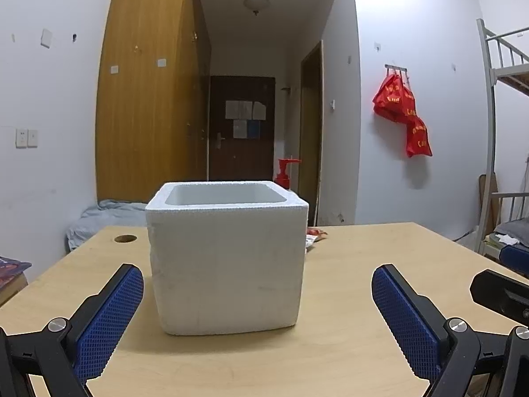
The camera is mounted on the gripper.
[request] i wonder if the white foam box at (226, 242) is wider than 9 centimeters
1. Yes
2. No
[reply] 1
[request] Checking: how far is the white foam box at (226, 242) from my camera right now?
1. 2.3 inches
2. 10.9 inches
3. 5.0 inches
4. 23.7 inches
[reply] 2
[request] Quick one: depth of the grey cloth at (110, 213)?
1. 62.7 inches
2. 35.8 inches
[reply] 1
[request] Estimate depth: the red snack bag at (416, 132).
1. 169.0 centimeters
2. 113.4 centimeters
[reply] 1
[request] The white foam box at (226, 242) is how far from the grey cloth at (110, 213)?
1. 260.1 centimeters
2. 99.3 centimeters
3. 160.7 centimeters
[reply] 3
